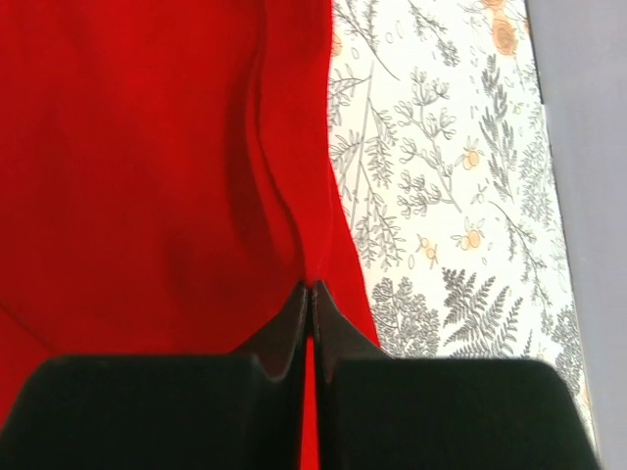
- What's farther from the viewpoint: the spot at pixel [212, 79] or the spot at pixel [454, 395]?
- the spot at pixel [212, 79]
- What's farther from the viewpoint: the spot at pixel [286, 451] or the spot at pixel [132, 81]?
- the spot at pixel [132, 81]
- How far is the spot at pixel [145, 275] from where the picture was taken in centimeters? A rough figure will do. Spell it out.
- eighteen centimetres
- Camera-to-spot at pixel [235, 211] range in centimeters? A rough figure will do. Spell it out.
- nineteen centimetres
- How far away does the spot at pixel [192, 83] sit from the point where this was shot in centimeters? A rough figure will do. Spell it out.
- eighteen centimetres
